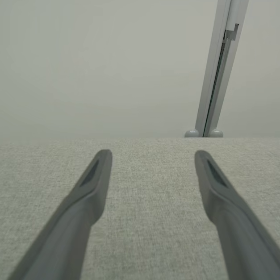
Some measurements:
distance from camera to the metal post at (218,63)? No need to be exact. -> ~53 cm
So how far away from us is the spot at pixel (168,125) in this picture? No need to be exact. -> ~59 cm
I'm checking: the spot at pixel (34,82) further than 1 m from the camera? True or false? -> False
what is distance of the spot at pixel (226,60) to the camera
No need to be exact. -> ~52 cm
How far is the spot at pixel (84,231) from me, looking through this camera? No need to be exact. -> ~7 cm
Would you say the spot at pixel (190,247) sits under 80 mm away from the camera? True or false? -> False
